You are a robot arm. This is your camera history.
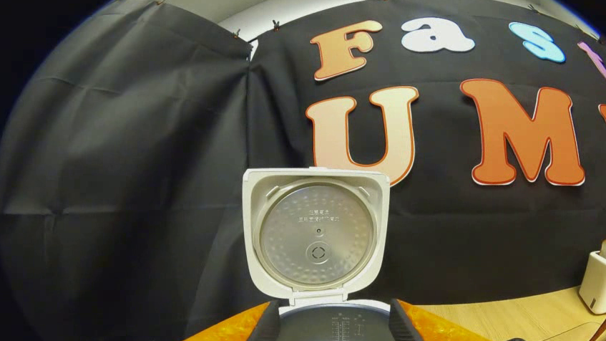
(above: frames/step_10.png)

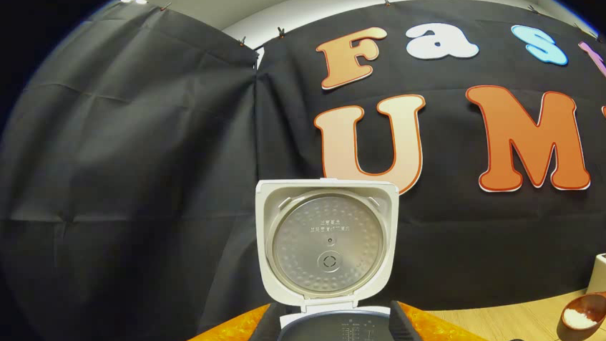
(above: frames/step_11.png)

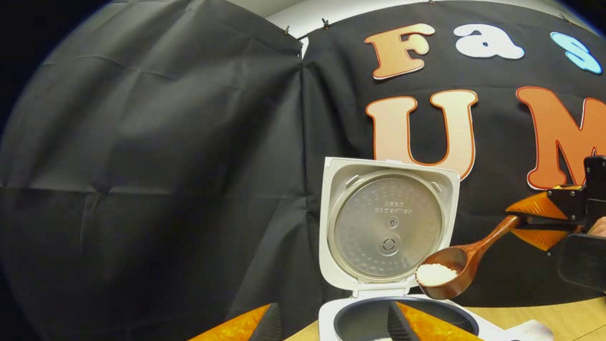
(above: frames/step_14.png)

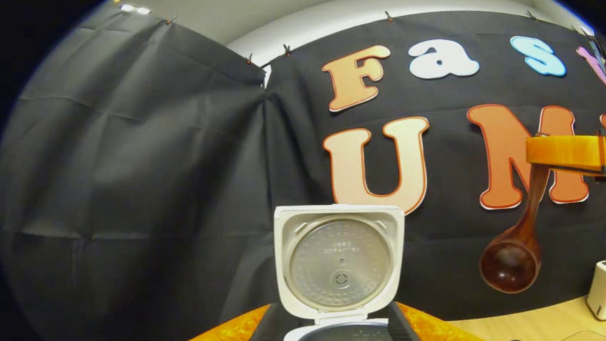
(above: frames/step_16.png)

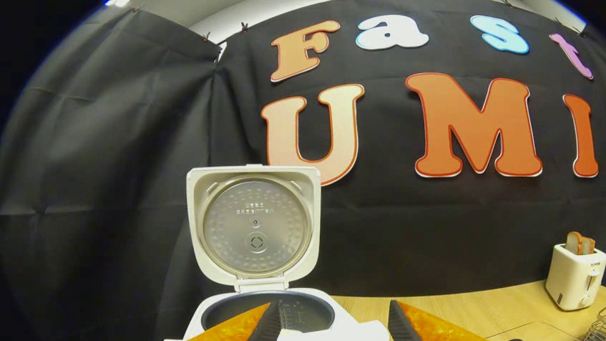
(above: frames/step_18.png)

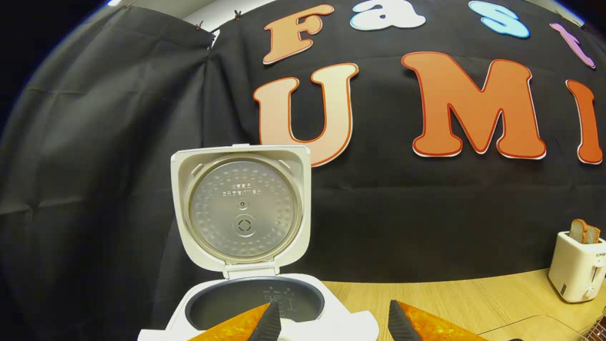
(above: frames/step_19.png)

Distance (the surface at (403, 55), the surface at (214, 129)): 70.0 cm
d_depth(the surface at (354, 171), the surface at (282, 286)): 18.5 cm
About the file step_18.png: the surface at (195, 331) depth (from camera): 20.1 cm
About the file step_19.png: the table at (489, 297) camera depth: 32.7 cm
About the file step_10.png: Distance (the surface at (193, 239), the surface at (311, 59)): 81.8 cm
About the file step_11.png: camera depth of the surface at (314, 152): 75.3 cm
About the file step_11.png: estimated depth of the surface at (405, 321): 9.0 cm
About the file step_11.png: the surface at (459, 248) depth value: 43.7 cm
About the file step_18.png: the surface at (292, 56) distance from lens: 76.7 cm
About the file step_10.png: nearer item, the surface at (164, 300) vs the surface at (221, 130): the surface at (164, 300)
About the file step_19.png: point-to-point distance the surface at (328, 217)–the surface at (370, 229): 11.6 cm
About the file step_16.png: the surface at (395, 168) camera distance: 59.2 cm
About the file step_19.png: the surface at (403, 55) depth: 48.3 cm
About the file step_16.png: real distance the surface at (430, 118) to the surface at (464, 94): 14.4 cm
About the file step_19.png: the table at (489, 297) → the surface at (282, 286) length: 49.7 cm
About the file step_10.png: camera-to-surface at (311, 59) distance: 79.6 cm
